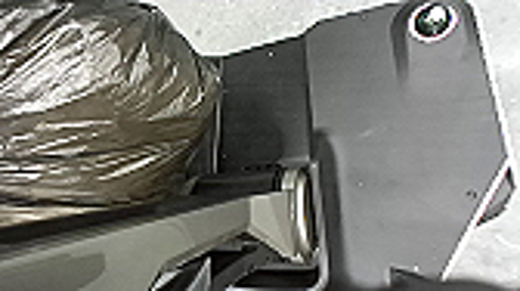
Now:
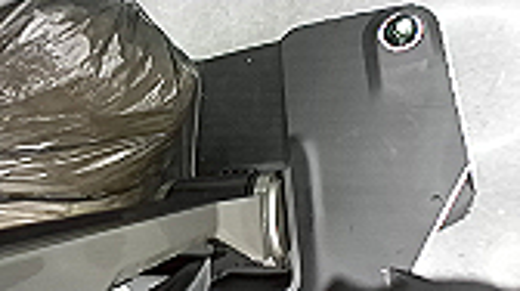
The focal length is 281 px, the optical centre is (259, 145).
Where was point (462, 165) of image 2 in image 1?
[500, 160]
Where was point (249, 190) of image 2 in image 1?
[276, 185]
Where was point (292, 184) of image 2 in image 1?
[320, 180]
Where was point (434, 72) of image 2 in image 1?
[470, 63]
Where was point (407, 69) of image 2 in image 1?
[439, 59]
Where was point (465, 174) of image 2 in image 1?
[504, 171]
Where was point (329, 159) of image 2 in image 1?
[357, 154]
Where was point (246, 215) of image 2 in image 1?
[277, 209]
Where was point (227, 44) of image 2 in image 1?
[246, 39]
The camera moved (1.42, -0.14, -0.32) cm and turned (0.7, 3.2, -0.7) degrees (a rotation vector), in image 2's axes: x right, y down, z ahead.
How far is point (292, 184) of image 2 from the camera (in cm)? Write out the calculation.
In image 1: (320, 180)
Lens distortion: small
With the camera's turn undone = (320, 180) rotated by (-0.7, -3.2, 0.7) degrees = (303, 184)
Parallax in x = 303 − 292 = 11 px
Pixels from centre = 303 − 259 = 44 px
Depth = (focal length × move right − pixels from centre × move ahead) / parallax = (281 × 1.42 − 44 × (-0.32)) / 11 = (399.02 − (-14.08)) / 11 = 413.1 / 11 = 37.6 cm
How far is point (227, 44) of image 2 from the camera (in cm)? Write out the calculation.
In image 1: (246, 39)
Lens distortion: small
With the camera's turn undone = (246, 39) rotated by (-0.7, -3.2, 0.7) degrees = (232, 42)
Parallax in x = 232 − 227 = 5 px, too small to triangulate
Depth ≈ 79.0 cm
